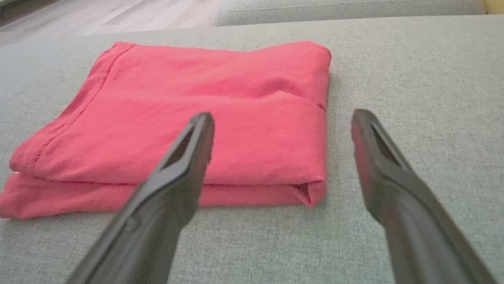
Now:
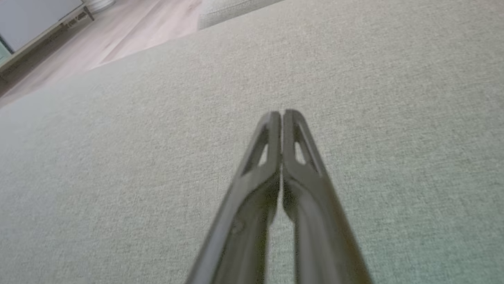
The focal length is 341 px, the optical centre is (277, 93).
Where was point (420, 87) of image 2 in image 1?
[442, 153]
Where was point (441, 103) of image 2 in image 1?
[461, 177]
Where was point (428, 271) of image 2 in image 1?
out of view
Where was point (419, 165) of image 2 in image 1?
hidden
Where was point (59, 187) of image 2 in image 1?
hidden
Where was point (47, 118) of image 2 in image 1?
[48, 74]
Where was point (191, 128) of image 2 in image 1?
hidden
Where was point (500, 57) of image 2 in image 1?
out of view
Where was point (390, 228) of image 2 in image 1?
out of view
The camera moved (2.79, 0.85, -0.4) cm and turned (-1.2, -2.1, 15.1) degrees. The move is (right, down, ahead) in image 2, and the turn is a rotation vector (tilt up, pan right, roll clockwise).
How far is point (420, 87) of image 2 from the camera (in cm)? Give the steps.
In image 1: (442, 153)
Lens distortion: small
Corrected for the turn = (442, 153) rotated by (1.2, 2.1, -15.1) degrees = (466, 99)
Shift in x = 466 - 420 = 46 px
Pixels from centre = 466 - 277 = 189 px
Depth = (focal length * move right - pixels from centre * move ahead) / shift = (341 * 2.79 - 189 * (-0.4)) / 46 = (951.39 - (-75.6)) / 46 = 1026.99 / 46 = 22.3 cm
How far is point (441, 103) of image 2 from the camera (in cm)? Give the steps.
In image 1: (461, 177)
Lens distortion: small
Corrected for the turn = (461, 177) rotated by (1.2, 2.1, -15.1) degrees = (492, 118)
Shift in x = 492 - 441 = 51 px
Pixels from centre = 492 - 277 = 215 px
Depth = (focal length * move right - pixels from centre * move ahead) / shift = (341 * 2.79 - 215 * (-0.4)) / 51 = (951.39 - (-86)) / 51 = 1037.39 / 51 = 20.3 cm
